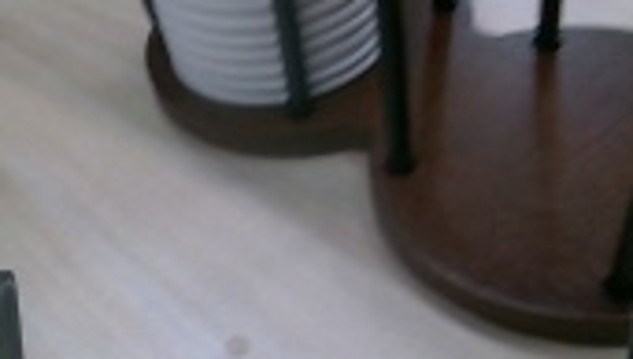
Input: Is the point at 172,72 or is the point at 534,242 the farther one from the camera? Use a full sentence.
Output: Of the point at 172,72 and the point at 534,242, the camera is farther from the point at 172,72.
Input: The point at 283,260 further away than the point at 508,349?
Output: Yes.
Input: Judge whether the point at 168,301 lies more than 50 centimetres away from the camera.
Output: No.
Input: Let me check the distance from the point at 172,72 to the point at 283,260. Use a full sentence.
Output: Going straight from the point at 172,72 to the point at 283,260 covers 8.3 centimetres.
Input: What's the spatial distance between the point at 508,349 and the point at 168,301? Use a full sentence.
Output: From the point at 508,349 to the point at 168,301 it is 8.6 centimetres.
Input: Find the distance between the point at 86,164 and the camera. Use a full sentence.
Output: From the lens, the point at 86,164 is about 25.1 centimetres away.
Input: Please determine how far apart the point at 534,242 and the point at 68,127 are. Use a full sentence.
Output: The direct distance between the point at 534,242 and the point at 68,127 works out to 15.6 centimetres.
